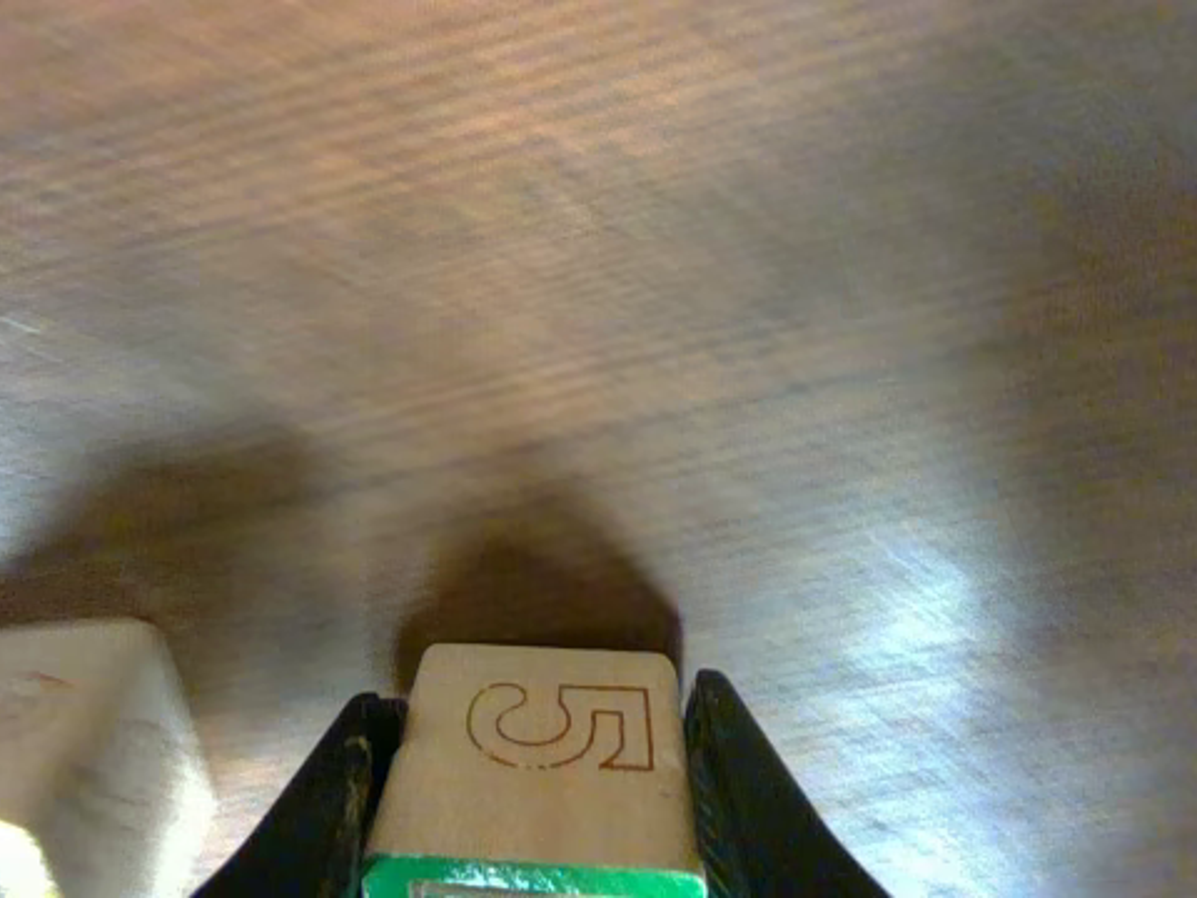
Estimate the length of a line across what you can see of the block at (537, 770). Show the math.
Real span ≈ 2.7 cm
Opposite edges: (392, 770), (684, 770)
Span in the image = 684 - 392 = 292 px
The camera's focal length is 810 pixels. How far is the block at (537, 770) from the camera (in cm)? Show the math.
Distance = focal length * real span / span in the image = 810 * 2.7 / 292 = 7.5 cm
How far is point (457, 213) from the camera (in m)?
0.079
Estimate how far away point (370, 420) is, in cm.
8.7
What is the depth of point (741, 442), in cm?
8.8
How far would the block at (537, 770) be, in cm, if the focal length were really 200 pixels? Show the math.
Distance = focal length * real span / span in the image = 200 * 2.7 / 292 = 1.8 cm
